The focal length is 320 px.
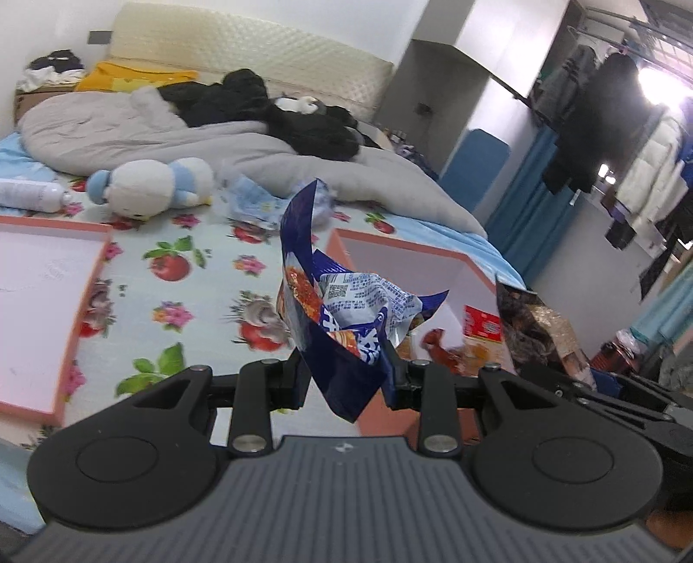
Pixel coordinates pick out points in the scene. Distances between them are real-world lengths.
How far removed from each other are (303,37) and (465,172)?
1.293 m

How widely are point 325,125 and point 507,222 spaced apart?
1879 mm

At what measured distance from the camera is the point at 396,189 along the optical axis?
3.109 ft

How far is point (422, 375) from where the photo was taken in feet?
0.344

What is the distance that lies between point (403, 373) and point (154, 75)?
6.172ft

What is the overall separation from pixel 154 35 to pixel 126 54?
19.5cm

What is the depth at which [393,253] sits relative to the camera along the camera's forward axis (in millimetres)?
578

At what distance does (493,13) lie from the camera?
1287 mm

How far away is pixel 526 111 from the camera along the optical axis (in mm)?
1843

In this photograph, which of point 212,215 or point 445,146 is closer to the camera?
point 212,215

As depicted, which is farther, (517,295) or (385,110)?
(385,110)

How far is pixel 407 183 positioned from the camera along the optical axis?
1.012 meters

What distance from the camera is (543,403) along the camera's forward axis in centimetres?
7.5

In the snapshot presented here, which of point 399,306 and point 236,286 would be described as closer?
point 399,306

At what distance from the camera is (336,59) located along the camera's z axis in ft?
5.537

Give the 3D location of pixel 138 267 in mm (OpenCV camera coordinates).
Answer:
(-321, -7, 428)

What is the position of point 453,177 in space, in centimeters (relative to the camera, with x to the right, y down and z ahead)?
(68.6, -60.5, 192.6)
